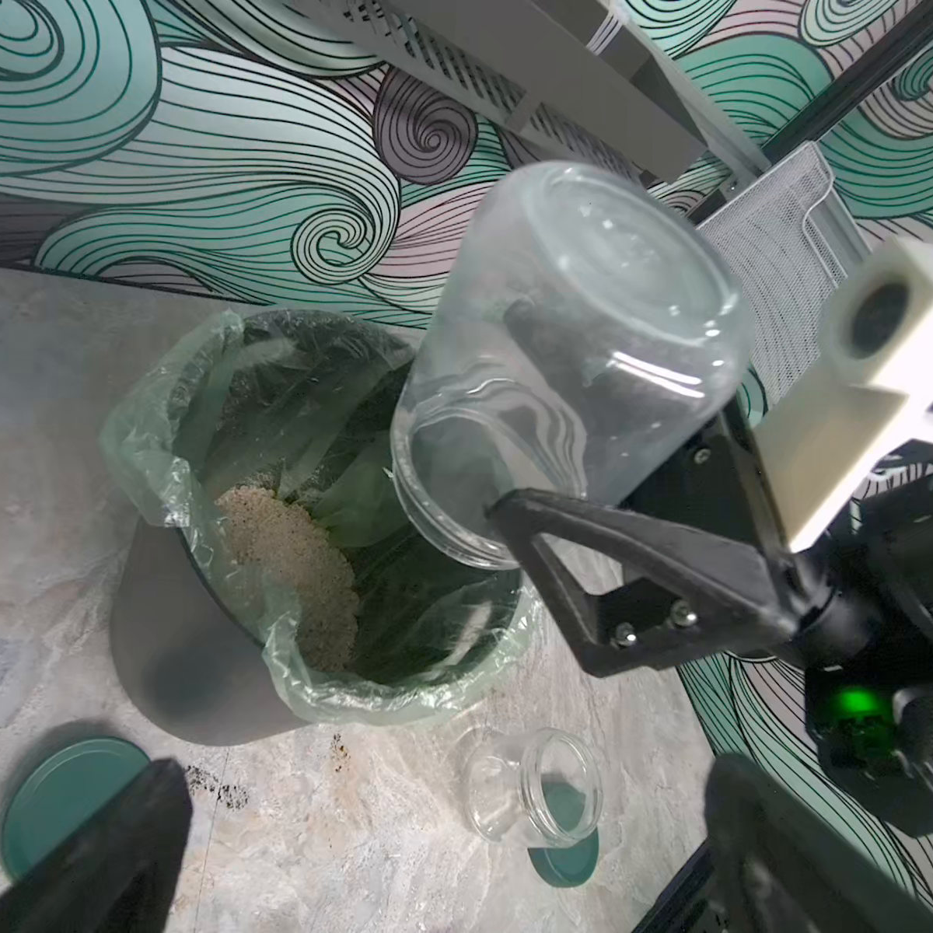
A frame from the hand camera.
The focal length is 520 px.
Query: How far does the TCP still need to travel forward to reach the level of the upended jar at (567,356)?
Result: 6.0 cm
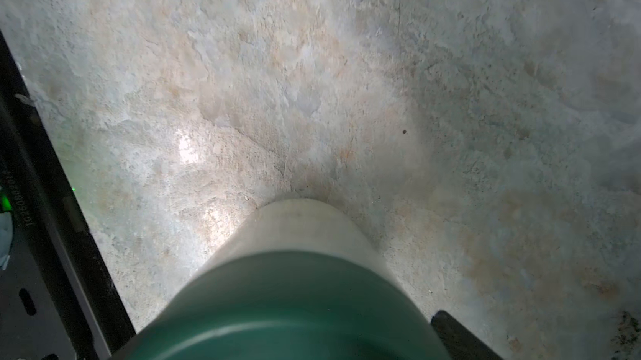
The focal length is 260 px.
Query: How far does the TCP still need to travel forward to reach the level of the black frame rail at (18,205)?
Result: 6.4 cm
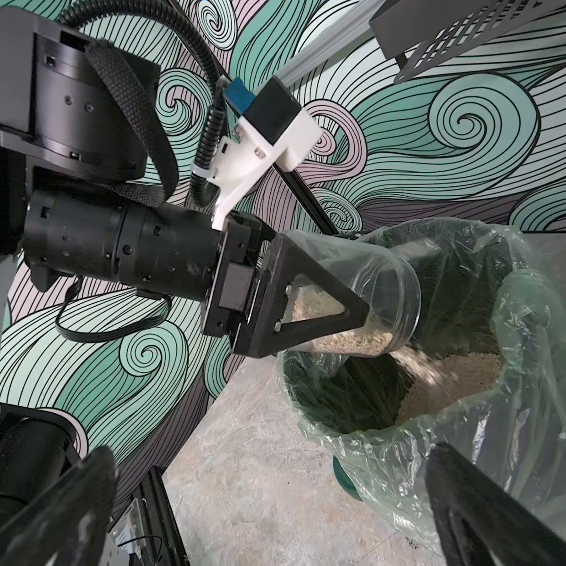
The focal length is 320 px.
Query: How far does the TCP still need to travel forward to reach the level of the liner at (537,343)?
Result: 8.1 cm
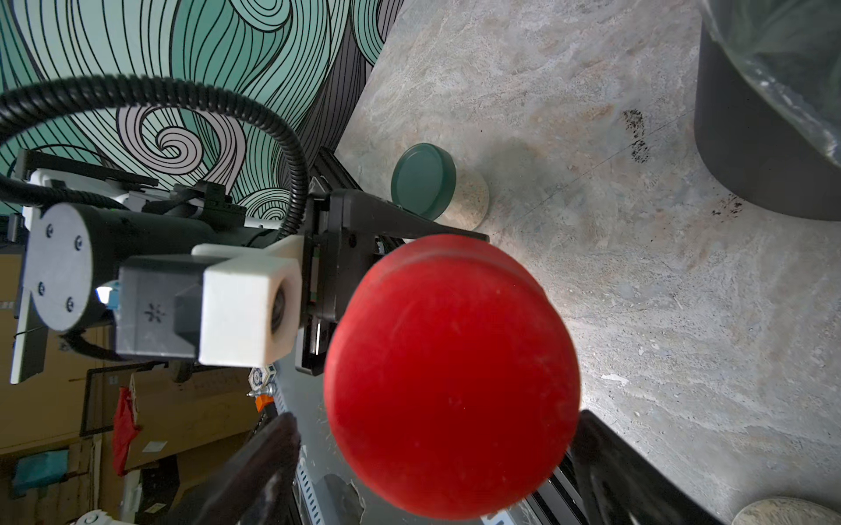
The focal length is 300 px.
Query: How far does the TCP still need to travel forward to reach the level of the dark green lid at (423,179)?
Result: 26.5 cm
